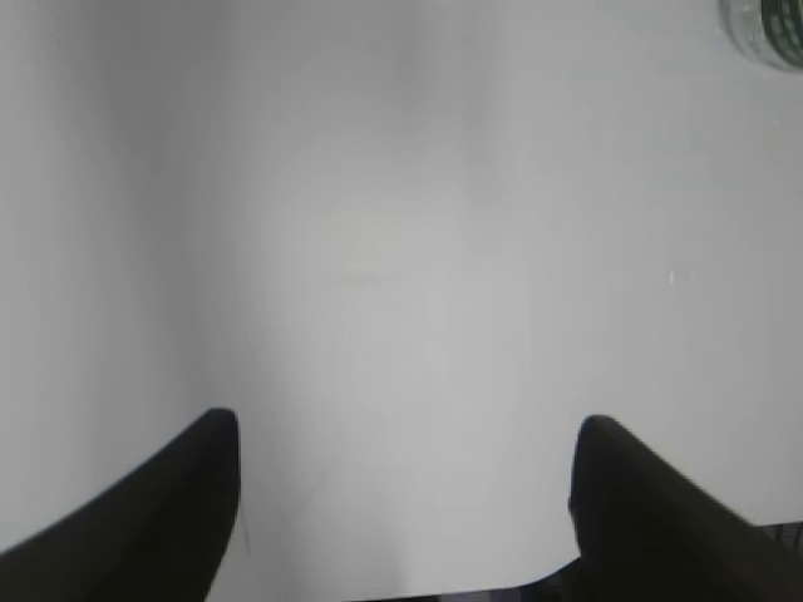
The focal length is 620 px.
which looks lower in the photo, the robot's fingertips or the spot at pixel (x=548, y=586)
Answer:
The spot at pixel (x=548, y=586).
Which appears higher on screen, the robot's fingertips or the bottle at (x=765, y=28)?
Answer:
The bottle at (x=765, y=28).
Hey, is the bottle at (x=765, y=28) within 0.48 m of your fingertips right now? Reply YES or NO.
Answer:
YES.
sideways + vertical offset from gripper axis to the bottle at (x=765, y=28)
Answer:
Right by 0.135 m; up by 0.081 m.
